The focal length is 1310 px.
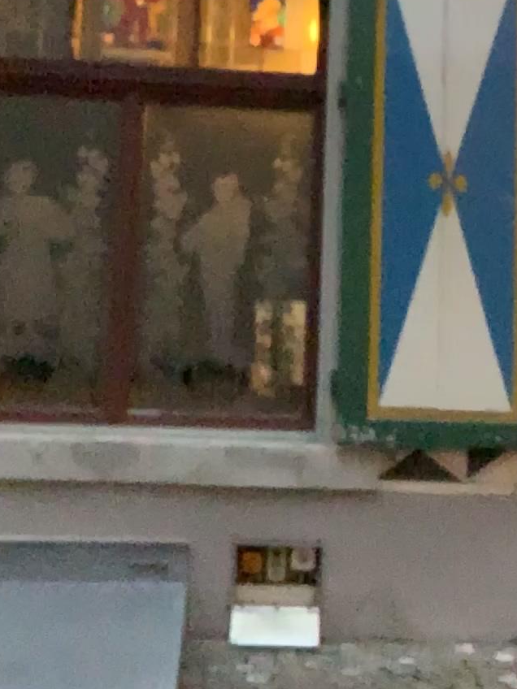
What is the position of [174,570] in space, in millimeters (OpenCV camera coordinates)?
(-288, 785, 4730)

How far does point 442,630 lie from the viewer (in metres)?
4.69

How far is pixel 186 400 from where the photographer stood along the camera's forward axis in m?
4.98

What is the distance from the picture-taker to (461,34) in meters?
4.68

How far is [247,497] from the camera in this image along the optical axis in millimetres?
4787

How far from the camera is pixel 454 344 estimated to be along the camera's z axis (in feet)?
15.3

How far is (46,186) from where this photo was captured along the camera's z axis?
5.02 metres

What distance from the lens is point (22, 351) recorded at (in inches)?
196

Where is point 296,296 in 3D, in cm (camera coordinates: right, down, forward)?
(14, -18, 499)

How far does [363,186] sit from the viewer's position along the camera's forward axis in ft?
15.5

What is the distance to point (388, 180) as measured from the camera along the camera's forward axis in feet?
15.3
